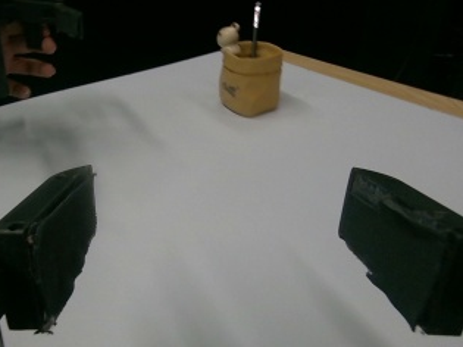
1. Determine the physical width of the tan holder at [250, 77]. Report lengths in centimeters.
around 7.4 cm
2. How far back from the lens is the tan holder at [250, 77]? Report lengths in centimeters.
around 38.5 cm
